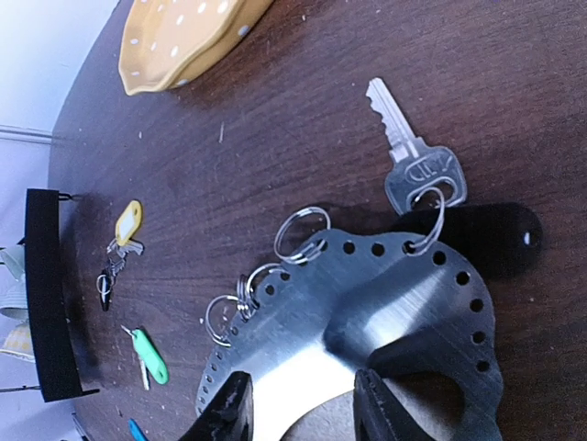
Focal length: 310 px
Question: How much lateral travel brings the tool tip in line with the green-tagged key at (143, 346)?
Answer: 4.6 inches left

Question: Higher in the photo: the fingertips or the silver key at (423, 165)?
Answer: The silver key at (423, 165)

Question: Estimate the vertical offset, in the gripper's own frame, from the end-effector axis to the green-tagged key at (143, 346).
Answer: 3.2 inches down

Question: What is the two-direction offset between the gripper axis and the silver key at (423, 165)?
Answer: 1.5 inches right / 2.6 inches up

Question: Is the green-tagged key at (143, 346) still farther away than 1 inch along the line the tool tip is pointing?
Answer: Yes

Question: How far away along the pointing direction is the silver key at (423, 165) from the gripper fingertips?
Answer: 1.1 inches

